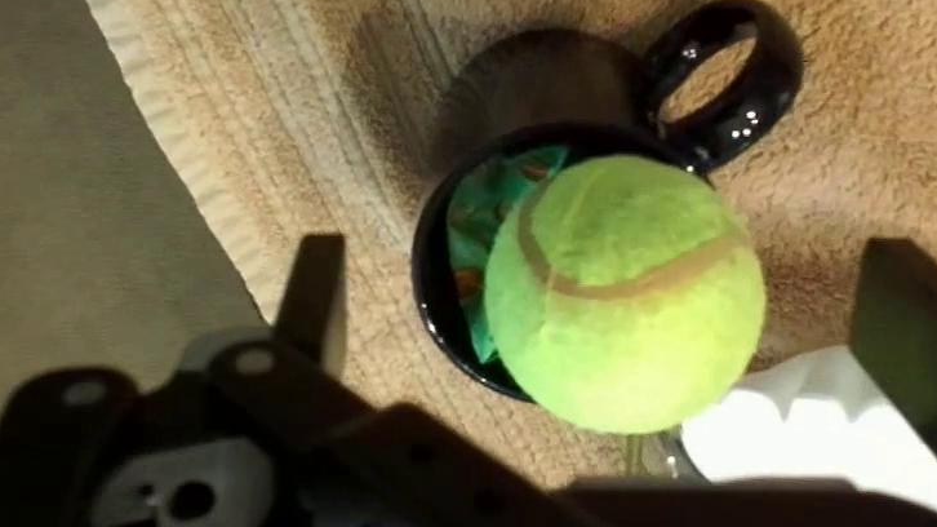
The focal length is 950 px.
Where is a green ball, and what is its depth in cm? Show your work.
Location: (626, 296)
Opposite edges: (557, 176), (691, 417)
Span in the image = sqrt((691 - 557)^2 + (417 - 176)^2) = 276 px
Real span: about 5.9 cm
Distance = focal length * real span / span in the image = 950 * 5.9 / 276 = 20.3 cm
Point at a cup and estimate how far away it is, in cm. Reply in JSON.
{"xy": [558, 89], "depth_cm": 25.5}
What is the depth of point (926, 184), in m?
0.311
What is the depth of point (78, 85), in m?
1.175
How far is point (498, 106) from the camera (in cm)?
25.8
